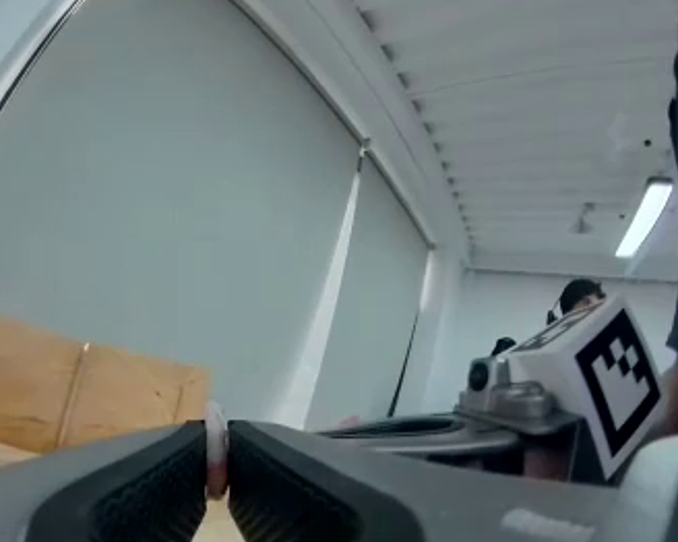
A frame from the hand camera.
the surface at (261, 269) or the small pink shrimp at (213, 458) nearer to camera
a: the surface at (261, 269) b: the small pink shrimp at (213, 458)
b
How far away from the viewer does the surface at (178, 340) sit?
a: 3.86 metres b: 7.49 metres c: 1.03 metres d: 1.99 metres
c
Tell me: the surface at (40, 123) or the surface at (267, 352), which is nearer the camera?
a: the surface at (40, 123) b: the surface at (267, 352)
a
What's the distance between the small pink shrimp at (213, 458) and the surface at (40, 123)?
a: 0.47 metres b: 1.03 metres c: 0.22 metres
b
distance from camera to the surface at (420, 149)?
a: 0.74 metres b: 1.36 metres c: 2.50 metres d: 4.58 metres
c
Can you tell how far the surface at (273, 360) is from the camera?
a: 1.01 metres b: 0.68 metres c: 1.50 metres d: 2.24 metres
c
How far would I have to move to get from the surface at (420, 149) to the surface at (178, 340) in a straight line?
a: 1.59 metres b: 2.27 metres
b
